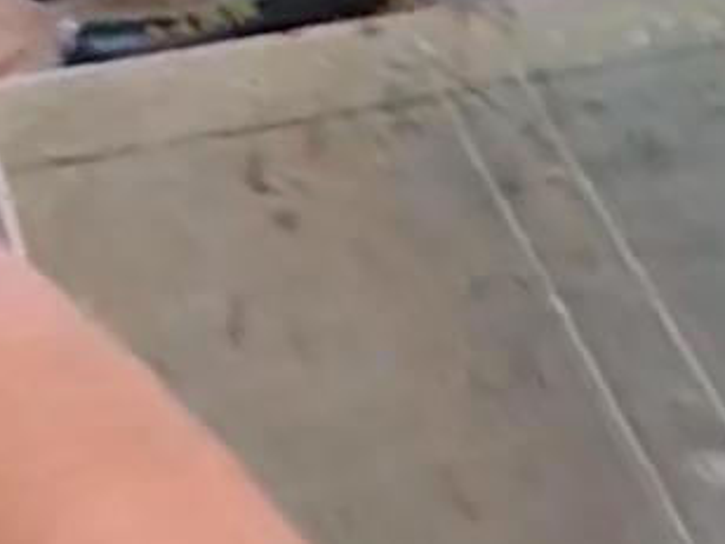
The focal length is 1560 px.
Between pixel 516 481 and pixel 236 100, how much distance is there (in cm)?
13.5

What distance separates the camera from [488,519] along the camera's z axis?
0.344 metres

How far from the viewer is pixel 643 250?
405mm

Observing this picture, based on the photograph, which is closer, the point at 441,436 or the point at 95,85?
the point at 441,436

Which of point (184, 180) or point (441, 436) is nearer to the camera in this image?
point (441, 436)

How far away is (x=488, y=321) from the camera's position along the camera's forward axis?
38.0cm

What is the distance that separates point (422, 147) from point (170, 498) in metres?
0.184

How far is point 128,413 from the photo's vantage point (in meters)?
0.261

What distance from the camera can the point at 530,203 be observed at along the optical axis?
1.339 feet

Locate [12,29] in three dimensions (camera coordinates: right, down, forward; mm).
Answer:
(-109, -76, 478)

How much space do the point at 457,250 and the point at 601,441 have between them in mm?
62

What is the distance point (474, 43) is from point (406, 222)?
0.265 ft

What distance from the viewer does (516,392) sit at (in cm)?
36.6

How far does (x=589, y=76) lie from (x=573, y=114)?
0.020m

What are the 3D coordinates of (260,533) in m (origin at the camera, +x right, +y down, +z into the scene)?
(-0.017, 0.043, 0.257)

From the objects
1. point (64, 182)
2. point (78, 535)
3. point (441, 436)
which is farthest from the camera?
point (64, 182)

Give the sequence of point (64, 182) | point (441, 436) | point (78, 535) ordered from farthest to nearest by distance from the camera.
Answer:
point (64, 182) → point (441, 436) → point (78, 535)

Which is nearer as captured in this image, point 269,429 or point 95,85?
point 269,429

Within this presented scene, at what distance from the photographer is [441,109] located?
1.418 feet

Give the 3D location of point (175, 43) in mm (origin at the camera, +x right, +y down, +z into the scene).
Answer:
(-54, -66, 443)

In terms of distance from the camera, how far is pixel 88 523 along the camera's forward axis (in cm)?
24.7

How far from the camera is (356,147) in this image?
1.365 ft
